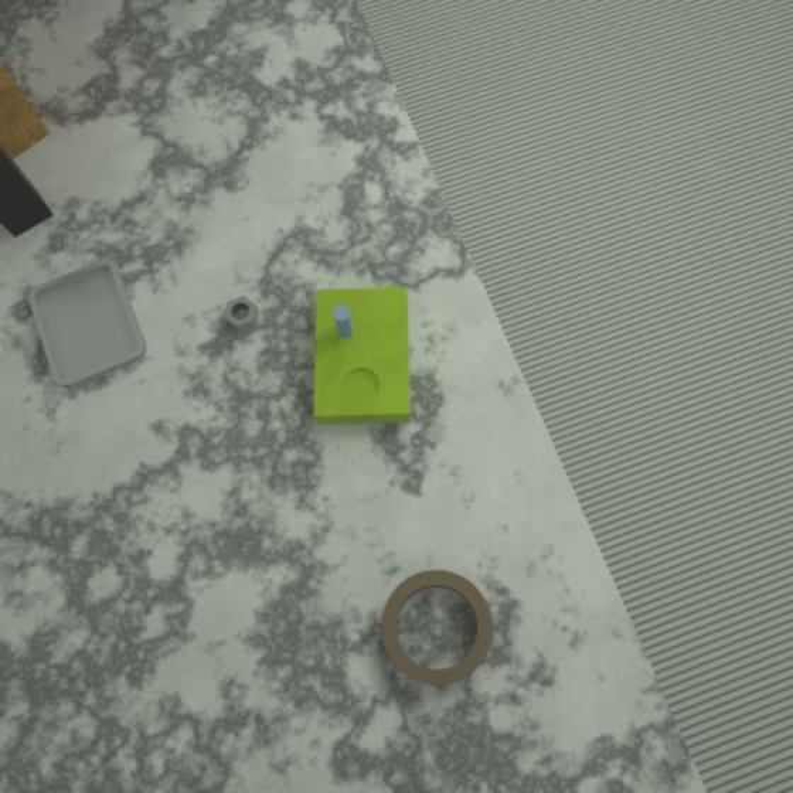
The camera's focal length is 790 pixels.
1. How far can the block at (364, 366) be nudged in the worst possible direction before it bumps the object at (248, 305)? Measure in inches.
2.6 inches
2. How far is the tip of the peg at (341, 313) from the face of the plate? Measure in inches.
1.8 inches
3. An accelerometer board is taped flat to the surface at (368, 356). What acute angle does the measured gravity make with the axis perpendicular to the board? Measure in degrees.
0 degrees
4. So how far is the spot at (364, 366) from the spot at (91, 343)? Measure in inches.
12.1 inches
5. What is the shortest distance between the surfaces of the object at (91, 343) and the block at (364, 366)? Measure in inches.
7.5 inches
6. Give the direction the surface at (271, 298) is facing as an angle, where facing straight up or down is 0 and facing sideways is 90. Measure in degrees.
0 degrees
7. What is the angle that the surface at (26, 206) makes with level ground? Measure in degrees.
90 degrees
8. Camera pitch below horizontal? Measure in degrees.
71 degrees
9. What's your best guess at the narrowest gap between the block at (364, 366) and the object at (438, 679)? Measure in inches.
6.2 inches
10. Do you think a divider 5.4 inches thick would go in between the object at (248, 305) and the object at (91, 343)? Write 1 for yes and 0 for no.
0
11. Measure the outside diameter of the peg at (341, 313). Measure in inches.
0.6 inches
